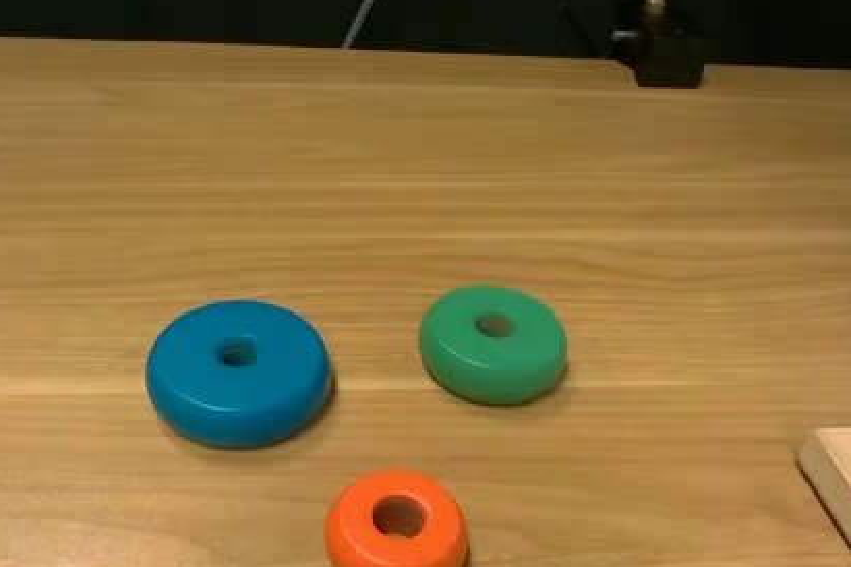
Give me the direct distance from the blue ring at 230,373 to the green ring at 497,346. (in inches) 4.0 inches
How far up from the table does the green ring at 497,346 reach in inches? 0.8 inches
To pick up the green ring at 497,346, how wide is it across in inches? 2.1 inches
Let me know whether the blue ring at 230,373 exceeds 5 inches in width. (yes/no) no
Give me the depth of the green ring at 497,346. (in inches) 12.1 inches
